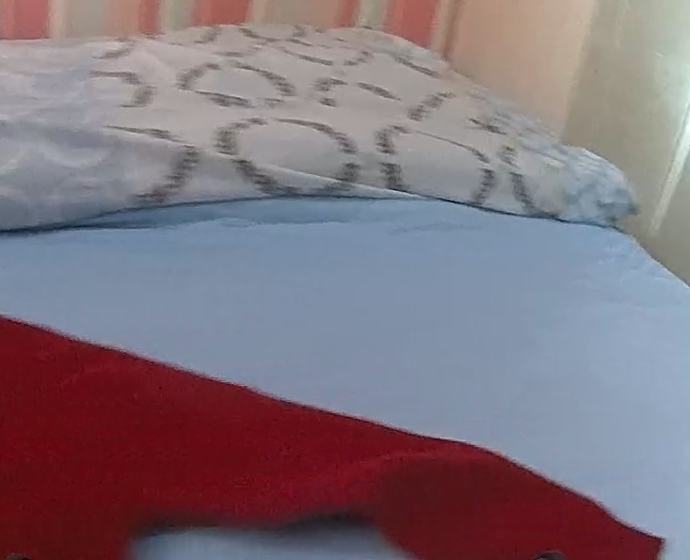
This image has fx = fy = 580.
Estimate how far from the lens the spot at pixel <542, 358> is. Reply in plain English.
It's about 21.3in away.
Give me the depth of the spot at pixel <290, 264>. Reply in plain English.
Roughly 23.7in.
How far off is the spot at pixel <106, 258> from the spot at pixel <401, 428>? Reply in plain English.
They're about 13.7in apart.
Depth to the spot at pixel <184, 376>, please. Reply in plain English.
Depth: 16.9in.
